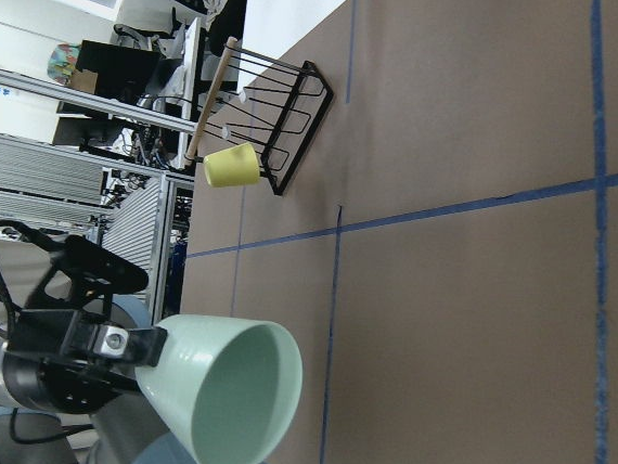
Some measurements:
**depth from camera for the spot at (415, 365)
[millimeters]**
619 millimeters, roughly.

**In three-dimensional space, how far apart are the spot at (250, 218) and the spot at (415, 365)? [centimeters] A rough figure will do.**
68 centimeters or so.

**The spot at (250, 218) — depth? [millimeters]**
1209 millimeters from the camera.

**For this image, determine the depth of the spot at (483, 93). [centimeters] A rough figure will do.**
About 59 centimeters from the camera.

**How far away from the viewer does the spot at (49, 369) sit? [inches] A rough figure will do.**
It's 16 inches away.

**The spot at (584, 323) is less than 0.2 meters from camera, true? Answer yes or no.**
no

